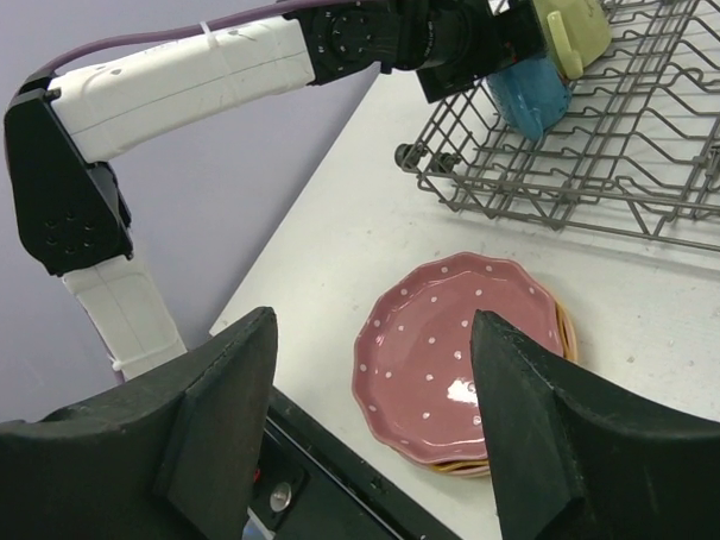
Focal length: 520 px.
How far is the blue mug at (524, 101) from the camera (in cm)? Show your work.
Physical size ≈ 7.6 cm
Edges: (500, 114), (563, 83)
Size in pixels = √((563 - 500)² + (114 - 83)²) = 70 px
Distance = focal length · physical size / size in pixels = 520 · 7.6 / 70 = 56.5 cm
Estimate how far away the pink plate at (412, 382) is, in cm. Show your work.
Physical size ≈ 19.6 cm
Edges: (384, 442), (517, 265)
Size in pixels = √((517 - 384)² + (442 - 265)²) = 221 px
Distance = focal length · physical size / size in pixels = 520 · 19.6 / 221 = 46.1 cm
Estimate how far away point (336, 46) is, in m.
0.39
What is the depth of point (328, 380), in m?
0.62
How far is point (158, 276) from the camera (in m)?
0.80
